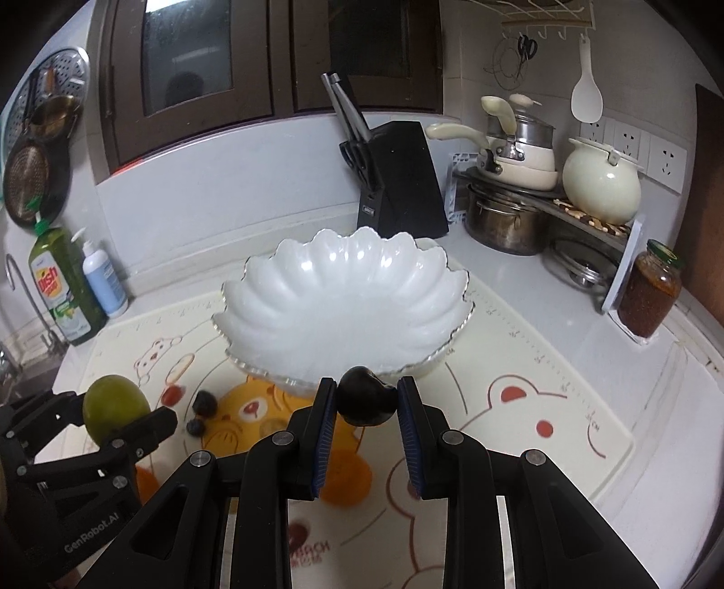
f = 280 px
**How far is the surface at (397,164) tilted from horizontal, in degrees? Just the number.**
89

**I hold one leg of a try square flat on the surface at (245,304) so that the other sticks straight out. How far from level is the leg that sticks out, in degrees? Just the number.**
32

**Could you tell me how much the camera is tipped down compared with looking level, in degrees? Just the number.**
36

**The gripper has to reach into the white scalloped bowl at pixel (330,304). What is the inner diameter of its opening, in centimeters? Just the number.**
27.0

